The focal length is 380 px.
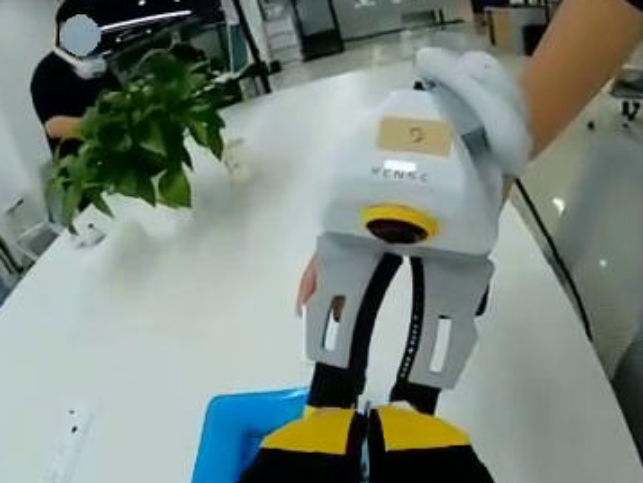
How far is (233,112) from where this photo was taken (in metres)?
1.596

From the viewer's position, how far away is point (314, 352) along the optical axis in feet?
0.583

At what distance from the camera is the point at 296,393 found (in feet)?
0.943

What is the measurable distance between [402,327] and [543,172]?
7.096ft

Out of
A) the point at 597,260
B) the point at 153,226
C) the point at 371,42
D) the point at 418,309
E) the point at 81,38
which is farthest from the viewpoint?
the point at 371,42

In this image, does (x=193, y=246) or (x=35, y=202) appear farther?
(x=35, y=202)

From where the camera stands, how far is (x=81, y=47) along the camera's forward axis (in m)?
1.175

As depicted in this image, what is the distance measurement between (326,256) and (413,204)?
0.073 m

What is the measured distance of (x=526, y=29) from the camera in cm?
383.7

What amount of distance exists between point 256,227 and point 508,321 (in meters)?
0.438

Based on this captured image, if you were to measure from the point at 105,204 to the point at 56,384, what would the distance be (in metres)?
0.338

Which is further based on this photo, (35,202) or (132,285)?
(35,202)

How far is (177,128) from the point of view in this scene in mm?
602

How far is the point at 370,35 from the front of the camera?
5.634m

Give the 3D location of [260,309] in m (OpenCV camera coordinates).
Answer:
(-0.077, 0.084, 0.468)

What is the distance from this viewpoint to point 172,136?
0.596m

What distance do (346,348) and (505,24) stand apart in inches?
210.95

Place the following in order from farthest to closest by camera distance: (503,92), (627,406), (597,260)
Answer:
1. (597,260)
2. (627,406)
3. (503,92)

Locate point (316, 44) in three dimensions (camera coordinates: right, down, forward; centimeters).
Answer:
(-15.6, -332.2, 583.3)

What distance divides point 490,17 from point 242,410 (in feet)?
17.975

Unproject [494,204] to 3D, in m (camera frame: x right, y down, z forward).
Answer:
(0.066, -0.014, 0.136)

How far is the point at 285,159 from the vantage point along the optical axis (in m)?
0.882
